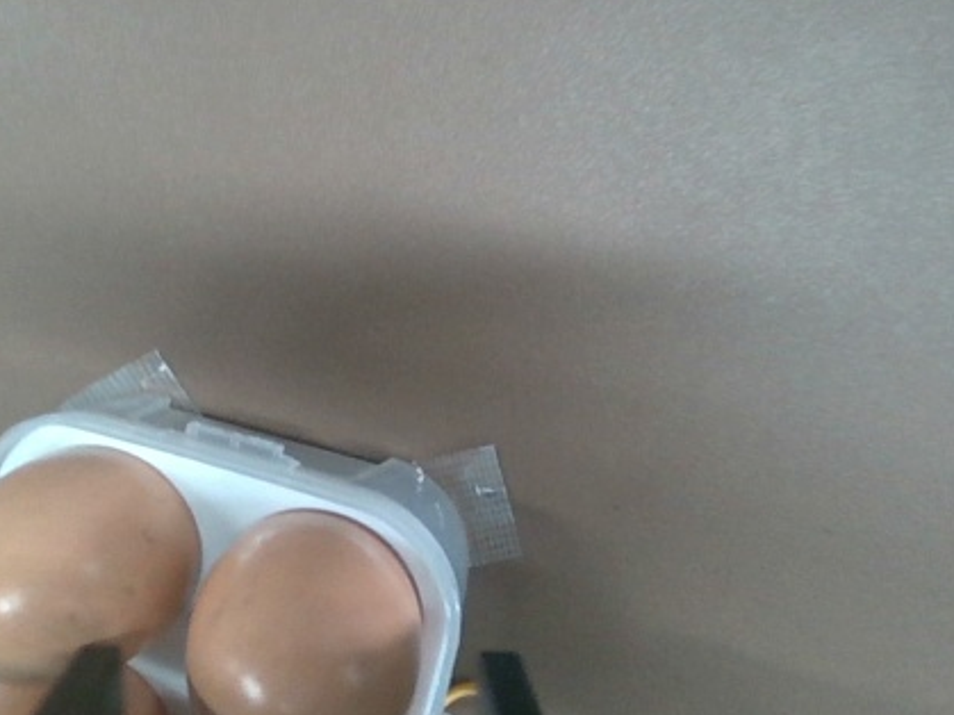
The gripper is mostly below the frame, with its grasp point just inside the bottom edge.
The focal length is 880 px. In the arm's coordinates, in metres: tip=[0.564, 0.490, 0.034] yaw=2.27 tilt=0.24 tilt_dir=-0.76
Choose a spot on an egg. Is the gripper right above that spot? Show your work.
Egg: at (76, 552)
Where the gripper would land: (305, 693)
Offset right in the picture ≈ -0.036 m
Offset up in the picture ≈ 0.030 m
Picture right, in the arm's axes = (cos(yaw), sin(yaw)) = (cos(2.27), sin(2.27)) = (-0.644, 0.765)
Picture up, in the arm's axes = (-sin(yaw), cos(yaw)) = (-0.765, -0.644)
Move = offset right × picture right + offset up × picture up = -0.036 × (-0.644, 0.765) + 0.030 × (-0.765, -0.644) = (0.000, -0.047) m
Target = tip + move = (0.564, 0.490) + (0.000, -0.047) = (0.564, 0.443) m
Distance to move = √(0.000² + (-0.047)²) = 0.047 m
Lined up (within 0.02 m)? 0.047 ≥ 0.02, so no
